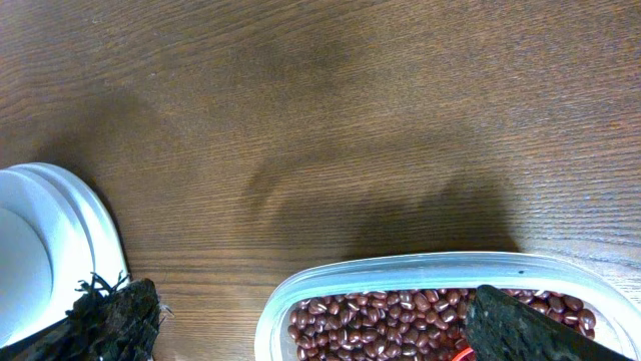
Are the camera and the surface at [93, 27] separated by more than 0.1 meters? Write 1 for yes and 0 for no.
1

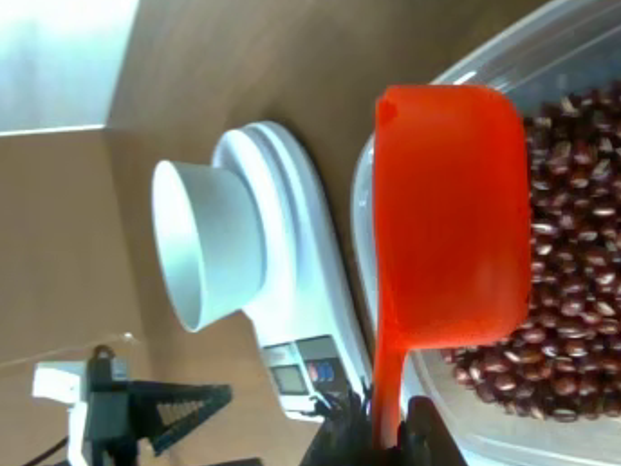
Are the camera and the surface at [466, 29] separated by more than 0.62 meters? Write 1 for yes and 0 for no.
0

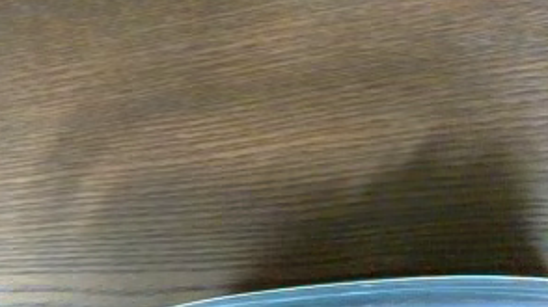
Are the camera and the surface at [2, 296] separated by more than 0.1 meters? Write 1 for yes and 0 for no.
1

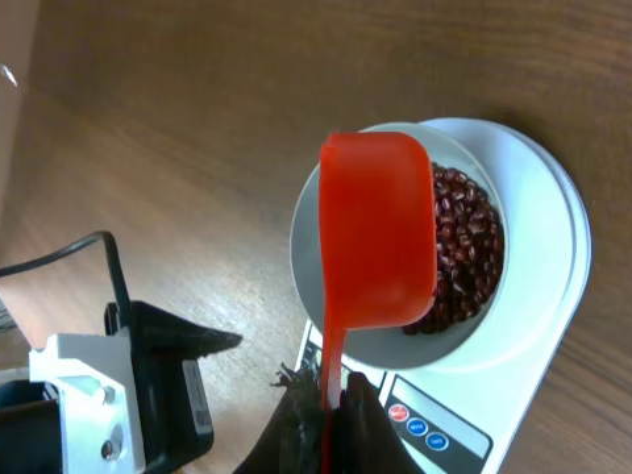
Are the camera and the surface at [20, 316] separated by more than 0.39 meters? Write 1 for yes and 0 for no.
1

